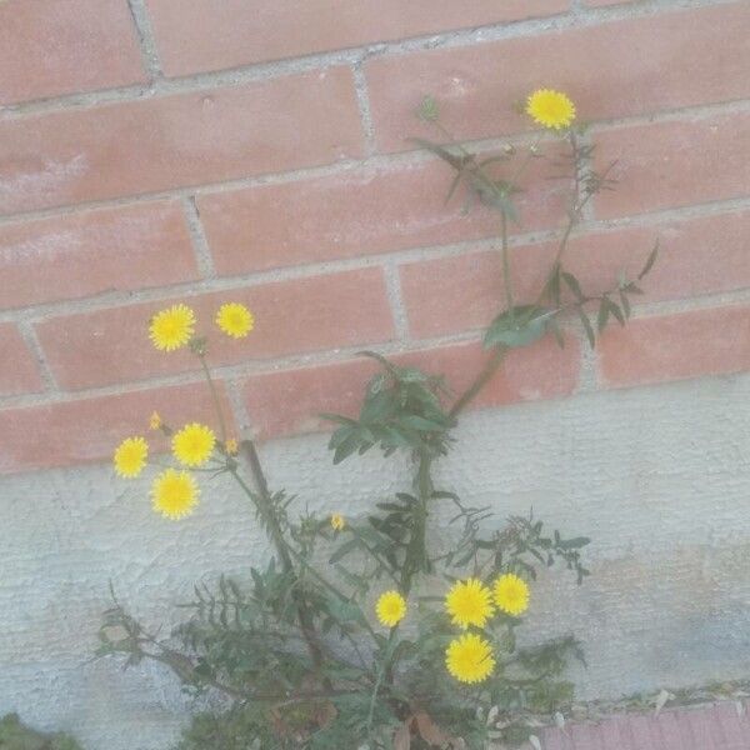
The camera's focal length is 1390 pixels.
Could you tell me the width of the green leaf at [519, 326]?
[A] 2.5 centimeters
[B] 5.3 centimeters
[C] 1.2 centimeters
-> [A] 2.5 centimeters
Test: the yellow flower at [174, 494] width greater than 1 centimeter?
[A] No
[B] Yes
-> [B] Yes
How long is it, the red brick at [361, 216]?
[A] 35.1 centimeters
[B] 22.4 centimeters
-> [B] 22.4 centimeters
